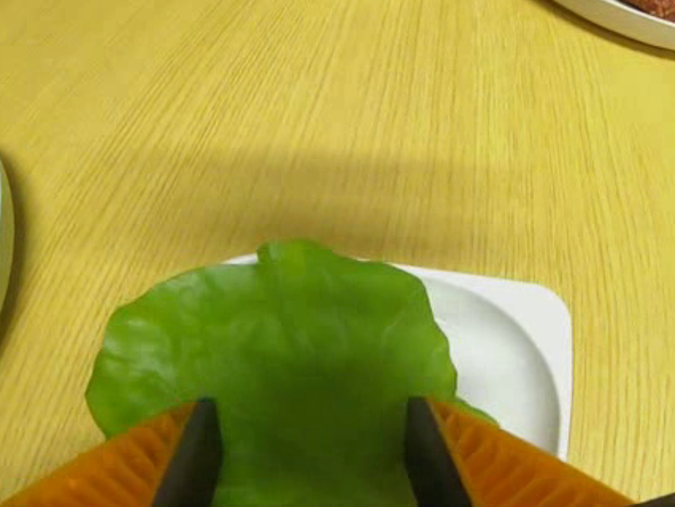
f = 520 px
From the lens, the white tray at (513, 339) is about 172 millimeters away.
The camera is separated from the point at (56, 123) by 241 millimeters.
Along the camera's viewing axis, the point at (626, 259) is 199 millimeters out.
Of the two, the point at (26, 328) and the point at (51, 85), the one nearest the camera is the point at (26, 328).
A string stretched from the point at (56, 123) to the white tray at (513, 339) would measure 249 millimeters.
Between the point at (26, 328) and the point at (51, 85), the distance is 175 millimeters.
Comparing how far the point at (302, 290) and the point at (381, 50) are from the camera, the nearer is the point at (302, 290).
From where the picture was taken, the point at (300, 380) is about 148 millimeters away.
